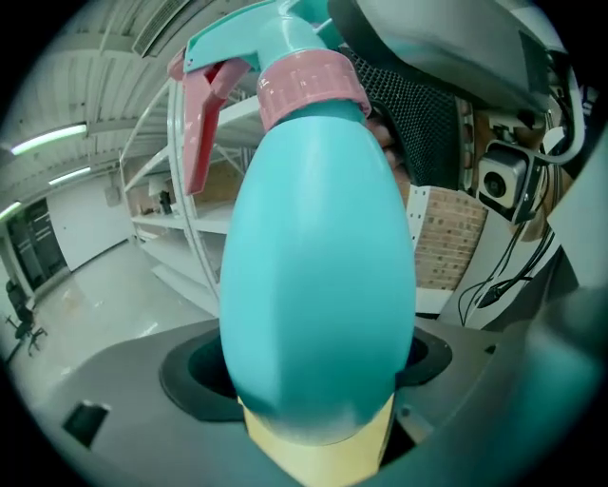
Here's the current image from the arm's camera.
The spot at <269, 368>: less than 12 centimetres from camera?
Yes

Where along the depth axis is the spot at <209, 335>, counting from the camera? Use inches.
I'd say 2.4 inches.

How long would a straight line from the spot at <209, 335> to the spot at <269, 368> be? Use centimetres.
~3.9 centimetres

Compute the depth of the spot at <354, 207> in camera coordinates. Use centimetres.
Estimated at 5.0 centimetres.

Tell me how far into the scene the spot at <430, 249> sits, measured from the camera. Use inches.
Around 35.8 inches.

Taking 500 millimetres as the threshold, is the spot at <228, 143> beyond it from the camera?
Yes

